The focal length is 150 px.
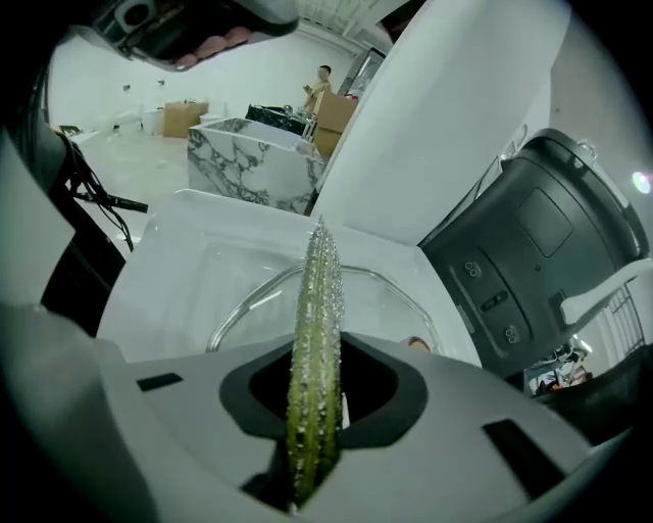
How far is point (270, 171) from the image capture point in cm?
46.1

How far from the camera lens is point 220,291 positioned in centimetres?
13.7

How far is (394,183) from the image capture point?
0.818 feet

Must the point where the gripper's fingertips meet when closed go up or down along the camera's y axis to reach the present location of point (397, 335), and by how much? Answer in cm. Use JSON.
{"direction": "down", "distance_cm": 5.8}

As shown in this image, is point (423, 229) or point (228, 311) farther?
point (423, 229)

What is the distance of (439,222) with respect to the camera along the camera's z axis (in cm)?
33.8

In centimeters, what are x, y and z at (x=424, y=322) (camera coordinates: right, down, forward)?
(16.5, 10.9, 22.1)

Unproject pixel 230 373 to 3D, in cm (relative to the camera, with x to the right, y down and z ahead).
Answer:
(-4.1, 5.0, 5.0)

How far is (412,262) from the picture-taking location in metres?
0.312

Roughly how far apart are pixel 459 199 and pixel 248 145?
603 mm

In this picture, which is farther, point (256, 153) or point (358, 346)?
point (256, 153)

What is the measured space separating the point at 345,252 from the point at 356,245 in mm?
32

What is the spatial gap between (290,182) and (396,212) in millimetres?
385

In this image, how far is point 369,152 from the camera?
264mm

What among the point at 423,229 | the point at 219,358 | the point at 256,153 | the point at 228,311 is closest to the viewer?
the point at 219,358

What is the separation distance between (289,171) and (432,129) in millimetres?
432

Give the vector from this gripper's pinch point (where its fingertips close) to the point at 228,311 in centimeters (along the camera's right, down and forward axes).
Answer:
(-9.0, 0.0, 2.4)

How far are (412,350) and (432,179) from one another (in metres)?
0.312

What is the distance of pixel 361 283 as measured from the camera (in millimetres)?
222

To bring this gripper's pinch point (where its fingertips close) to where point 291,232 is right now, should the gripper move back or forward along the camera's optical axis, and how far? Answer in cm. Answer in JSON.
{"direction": "forward", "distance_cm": 10.5}

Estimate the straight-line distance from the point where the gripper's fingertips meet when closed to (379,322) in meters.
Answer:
0.123

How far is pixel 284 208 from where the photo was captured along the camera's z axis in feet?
1.936

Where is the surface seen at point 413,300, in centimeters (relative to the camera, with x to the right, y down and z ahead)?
(15.2, 7.6, 24.3)

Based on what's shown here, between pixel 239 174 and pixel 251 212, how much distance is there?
0.380m

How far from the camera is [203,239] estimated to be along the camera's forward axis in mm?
155

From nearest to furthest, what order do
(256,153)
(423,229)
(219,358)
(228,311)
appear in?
(219,358)
(228,311)
(423,229)
(256,153)
